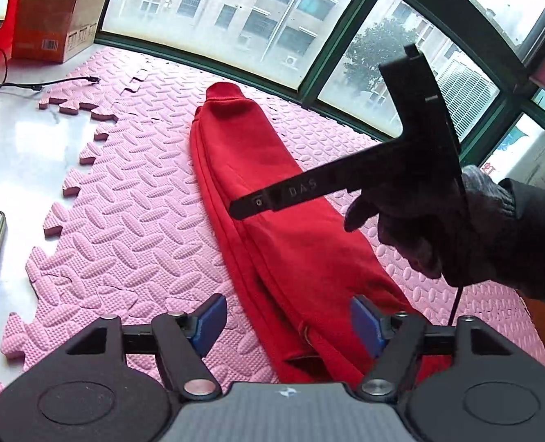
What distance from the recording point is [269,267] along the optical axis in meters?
0.261

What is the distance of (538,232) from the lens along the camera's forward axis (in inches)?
6.81

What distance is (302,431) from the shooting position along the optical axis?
0.152 feet

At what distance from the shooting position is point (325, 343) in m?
0.215

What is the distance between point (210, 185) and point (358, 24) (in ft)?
1.957

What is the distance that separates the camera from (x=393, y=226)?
0.211 metres

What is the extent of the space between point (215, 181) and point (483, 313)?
495mm

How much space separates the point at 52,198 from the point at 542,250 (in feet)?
1.478

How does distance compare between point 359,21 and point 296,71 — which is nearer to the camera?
point 359,21

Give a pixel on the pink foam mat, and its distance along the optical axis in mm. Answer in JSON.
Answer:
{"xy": [132, 225], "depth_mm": 266}

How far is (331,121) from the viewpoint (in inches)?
29.70

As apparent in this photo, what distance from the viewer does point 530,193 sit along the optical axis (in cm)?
18.0

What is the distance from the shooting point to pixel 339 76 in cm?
74.8

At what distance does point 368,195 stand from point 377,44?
68.9 cm

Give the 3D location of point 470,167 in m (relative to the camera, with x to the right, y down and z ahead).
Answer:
(0.148, -0.041, 0.191)

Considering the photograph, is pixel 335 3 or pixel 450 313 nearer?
pixel 450 313

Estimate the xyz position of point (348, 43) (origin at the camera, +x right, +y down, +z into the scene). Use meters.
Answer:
(0.186, -0.450, 0.657)

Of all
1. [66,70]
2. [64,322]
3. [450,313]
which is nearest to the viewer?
[64,322]

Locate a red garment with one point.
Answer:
(288, 233)
